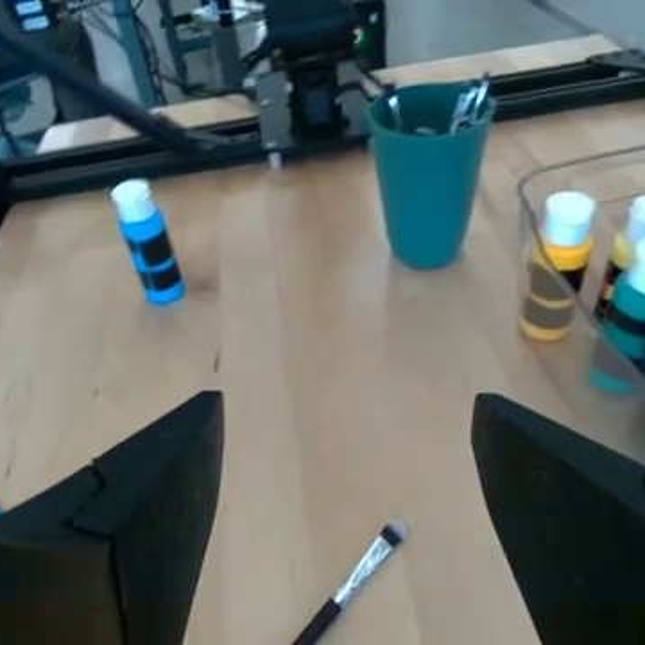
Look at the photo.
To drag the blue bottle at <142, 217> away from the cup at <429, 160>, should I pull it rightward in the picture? no
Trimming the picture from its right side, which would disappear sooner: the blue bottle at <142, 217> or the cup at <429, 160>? the cup
